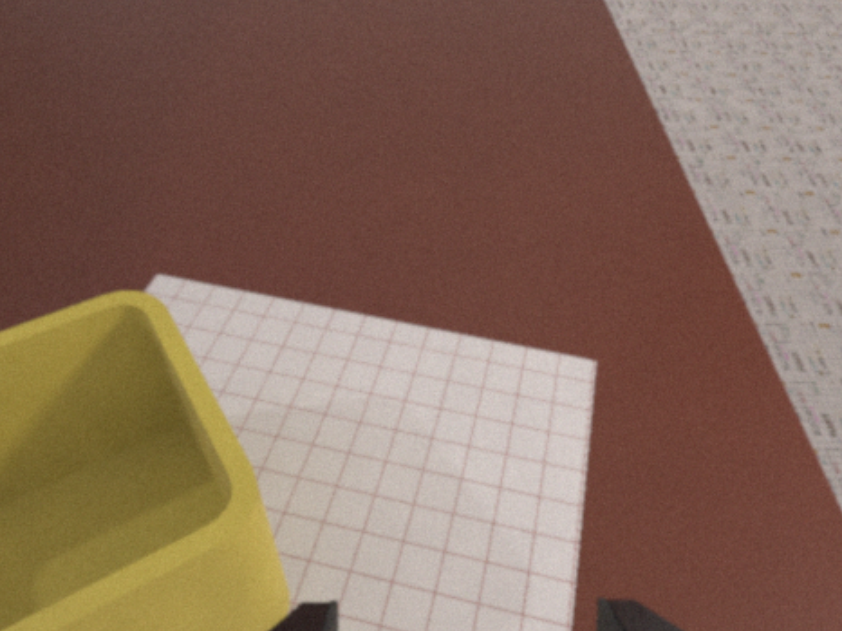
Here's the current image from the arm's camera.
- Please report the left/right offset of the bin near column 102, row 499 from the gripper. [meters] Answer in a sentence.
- The TCP must translate sideways to align with the bin near column 102, row 499, by 0.131 meters left.
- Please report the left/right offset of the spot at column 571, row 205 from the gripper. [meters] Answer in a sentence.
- The TCP must translate sideways to align with the spot at column 571, row 205, by 0.084 meters right.
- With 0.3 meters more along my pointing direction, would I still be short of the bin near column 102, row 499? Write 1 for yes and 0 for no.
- 0
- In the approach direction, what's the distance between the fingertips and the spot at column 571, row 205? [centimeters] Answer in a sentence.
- The fingertips would draw level with the spot at column 571, row 205 after a forward move of 28.7 centimeters.
